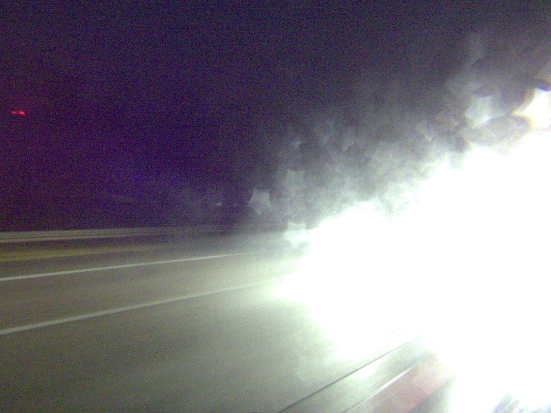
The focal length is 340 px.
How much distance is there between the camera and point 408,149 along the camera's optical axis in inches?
1597

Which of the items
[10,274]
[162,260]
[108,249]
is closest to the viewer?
[10,274]

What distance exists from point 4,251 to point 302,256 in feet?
29.3

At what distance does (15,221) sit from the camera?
15233 mm

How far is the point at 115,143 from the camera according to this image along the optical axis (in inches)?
737

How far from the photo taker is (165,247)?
12.7m

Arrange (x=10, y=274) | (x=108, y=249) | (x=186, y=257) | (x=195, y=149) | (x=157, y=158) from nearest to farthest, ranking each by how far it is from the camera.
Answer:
(x=10, y=274) → (x=186, y=257) → (x=108, y=249) → (x=157, y=158) → (x=195, y=149)

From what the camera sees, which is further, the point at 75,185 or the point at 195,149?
the point at 195,149

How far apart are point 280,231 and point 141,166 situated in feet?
31.4

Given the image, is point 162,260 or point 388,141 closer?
point 162,260

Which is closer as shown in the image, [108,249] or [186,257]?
[186,257]

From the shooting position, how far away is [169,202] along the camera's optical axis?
62.8ft

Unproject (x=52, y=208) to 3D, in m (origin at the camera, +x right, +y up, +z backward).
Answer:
(-12.10, -0.10, -17.85)

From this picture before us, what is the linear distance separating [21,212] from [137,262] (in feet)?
30.3

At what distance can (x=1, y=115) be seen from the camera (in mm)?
14558

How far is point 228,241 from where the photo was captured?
48.3 feet

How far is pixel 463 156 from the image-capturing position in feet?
161

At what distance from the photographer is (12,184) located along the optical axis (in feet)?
58.8

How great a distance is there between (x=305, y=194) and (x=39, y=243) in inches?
869

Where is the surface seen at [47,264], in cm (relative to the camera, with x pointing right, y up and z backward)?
(-603, -146, -870)

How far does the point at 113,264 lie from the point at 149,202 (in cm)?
1082

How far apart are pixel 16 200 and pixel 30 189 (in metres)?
4.02

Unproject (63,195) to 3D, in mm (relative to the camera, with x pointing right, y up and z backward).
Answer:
(-10810, 530, -16818)
